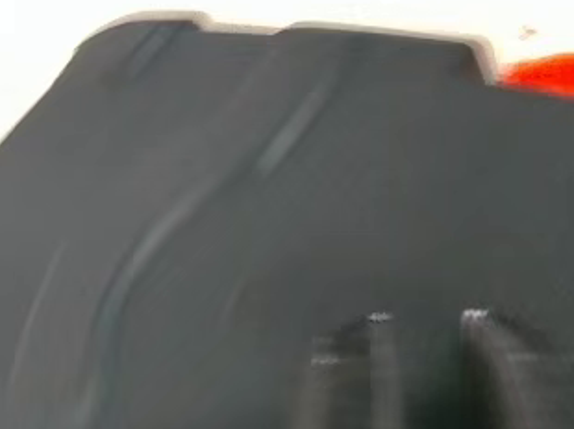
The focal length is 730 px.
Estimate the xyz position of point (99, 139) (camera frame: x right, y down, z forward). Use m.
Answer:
(-0.040, -0.016, 0.168)

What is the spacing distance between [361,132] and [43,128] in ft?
0.247

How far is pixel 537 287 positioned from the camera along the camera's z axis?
10.8 centimetres

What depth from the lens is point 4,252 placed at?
15.7 cm

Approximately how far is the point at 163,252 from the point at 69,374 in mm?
29

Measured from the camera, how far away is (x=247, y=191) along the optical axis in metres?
0.149

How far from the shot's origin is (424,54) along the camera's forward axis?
158mm

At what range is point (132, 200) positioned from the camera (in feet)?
0.510

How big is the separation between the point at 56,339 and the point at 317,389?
8.0 centimetres

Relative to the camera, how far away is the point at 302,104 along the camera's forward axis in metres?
0.158

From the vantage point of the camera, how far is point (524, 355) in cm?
7.5

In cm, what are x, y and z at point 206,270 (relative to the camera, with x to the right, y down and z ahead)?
(-1.5, 1.1, 14.0)

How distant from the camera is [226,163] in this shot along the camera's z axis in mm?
154

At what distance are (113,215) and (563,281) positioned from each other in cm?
9.0

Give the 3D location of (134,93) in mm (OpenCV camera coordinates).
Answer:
(-34, -27, 172)

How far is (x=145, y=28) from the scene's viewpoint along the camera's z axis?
0.619 ft
